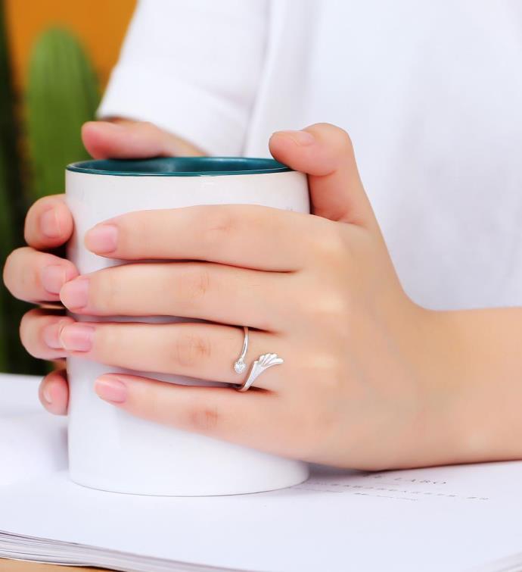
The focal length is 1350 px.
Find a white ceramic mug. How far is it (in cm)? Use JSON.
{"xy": [113, 428], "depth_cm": 44.5}
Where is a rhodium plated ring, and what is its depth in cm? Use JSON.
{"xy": [259, 369], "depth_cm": 43.4}
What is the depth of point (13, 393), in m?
0.60
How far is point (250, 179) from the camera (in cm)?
43.2
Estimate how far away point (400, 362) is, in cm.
45.9
